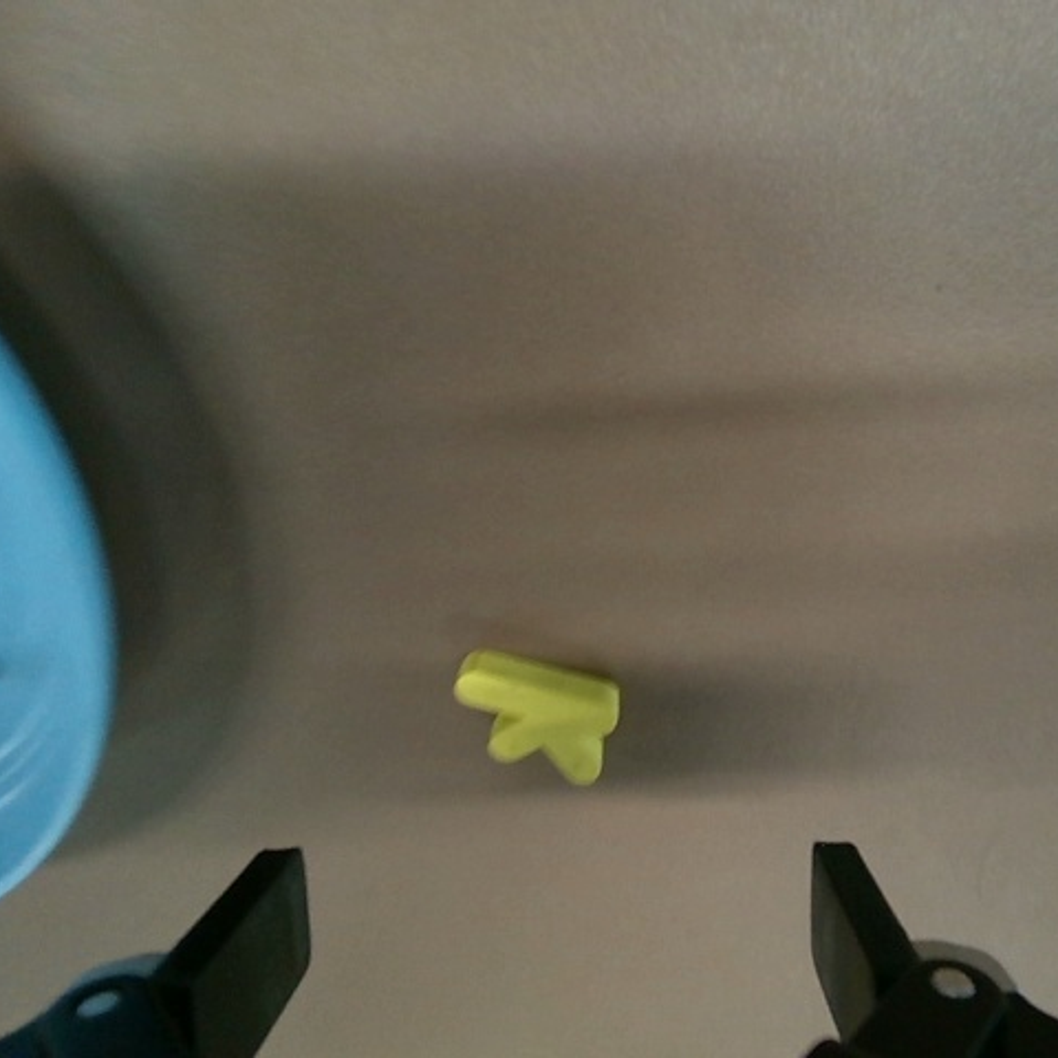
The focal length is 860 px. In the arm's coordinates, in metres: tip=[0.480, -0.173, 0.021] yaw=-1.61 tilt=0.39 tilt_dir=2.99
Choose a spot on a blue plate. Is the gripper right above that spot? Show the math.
Blue plate: at (9, 627)
Going straight down, the gripper lands at: (573, 783)
Offset right in the image ~ -0.108 m
Offset up in the image ~ 0.042 m
Image right, in the arm's axes = (cos(yaw), sin(yaw)) = (cos(-1.61), sin(-1.61)) = (-0.039, -0.999)
Image up, in the arm's axes = (-sin(yaw), cos(yaw)) = (0.999, -0.039)
Move = offset right * image right + offset up * image up = -0.108 * (-0.039, -0.999) + 0.042 * (0.999, -0.039) = (0.046, 0.106) m
Goal = tip + move = (0.480, -0.173) + (0.046, 0.106) = (0.526, -0.067) m
Distance to move = sqrt(0.046**2 + 0.106**2) = 0.116 m
Lined up (within 0.02 m)? 0.116 >= 0.02, so no
